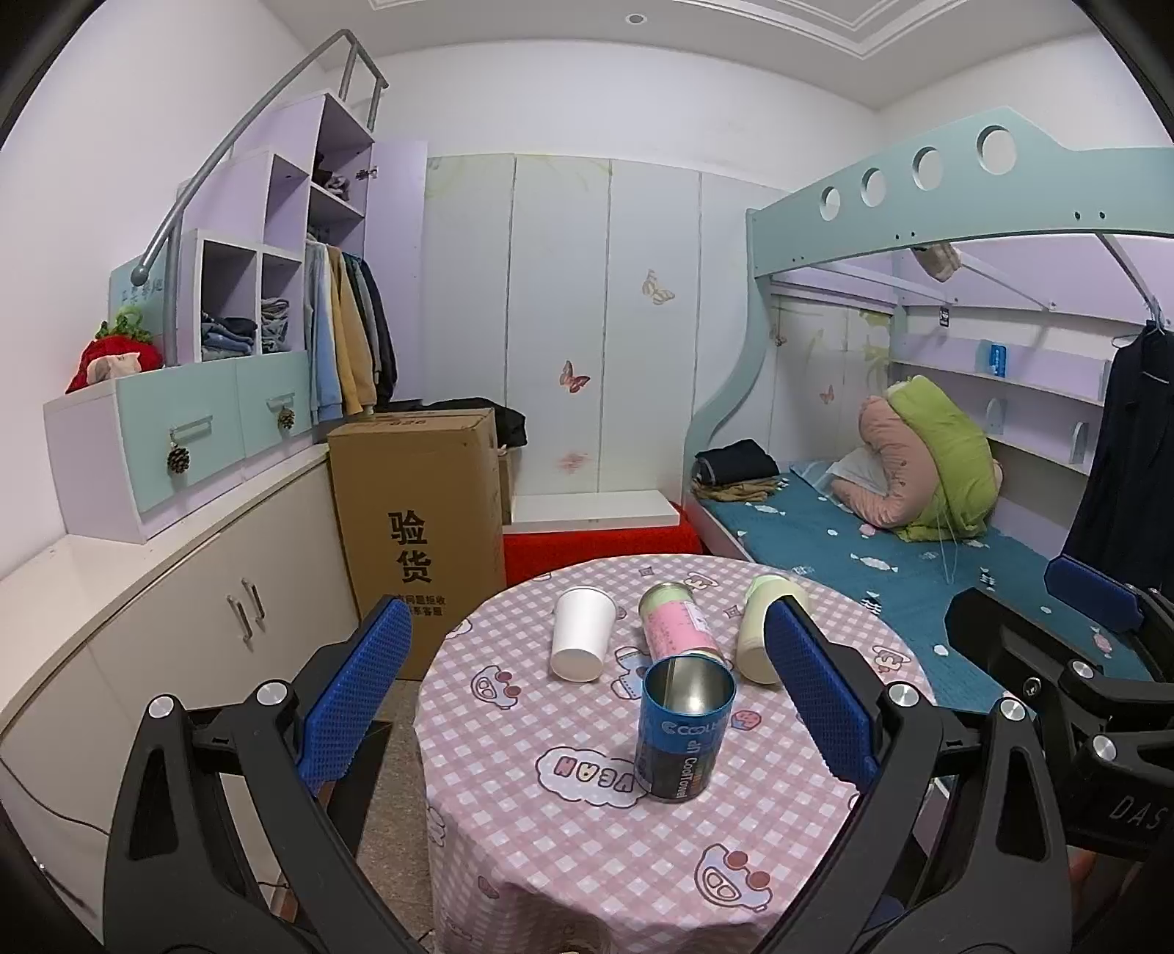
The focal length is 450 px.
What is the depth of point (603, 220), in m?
1.66
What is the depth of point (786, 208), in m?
1.38
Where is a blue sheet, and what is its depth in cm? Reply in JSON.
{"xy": [918, 552], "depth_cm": 122.8}
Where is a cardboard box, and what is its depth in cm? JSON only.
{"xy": [419, 529], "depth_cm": 117.2}
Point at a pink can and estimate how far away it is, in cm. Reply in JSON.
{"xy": [679, 622], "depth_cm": 43.1}
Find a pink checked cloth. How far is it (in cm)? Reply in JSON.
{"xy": [588, 845], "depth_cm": 24.7}
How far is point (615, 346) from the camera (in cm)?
181.4
